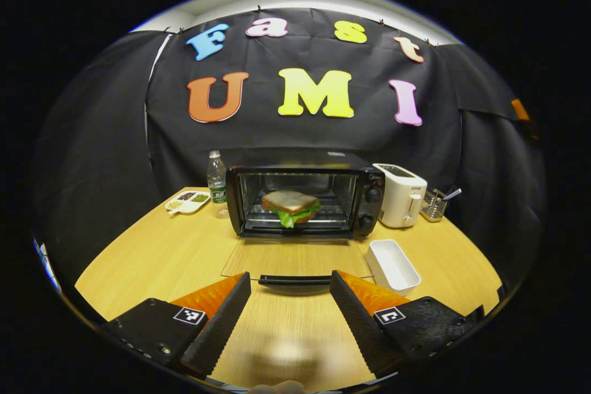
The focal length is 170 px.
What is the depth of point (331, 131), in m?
0.682
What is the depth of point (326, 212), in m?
0.437
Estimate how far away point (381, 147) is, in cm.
68.9
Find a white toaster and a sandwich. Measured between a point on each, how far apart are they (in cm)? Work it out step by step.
White toaster: pixel (405, 185), depth ≈ 36.5 cm
Sandwich: pixel (291, 204), depth ≈ 39.3 cm
Difference in the image plane ≈ 28.8 cm
Depth difference = 39.3 − 36.5 = 2.8 cm
Total distance = √(difference in the image plane² + depth difference²) = √(28.8² + 2.8²) = 28.9 cm
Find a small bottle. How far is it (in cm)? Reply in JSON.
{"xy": [215, 167], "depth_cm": 43.3}
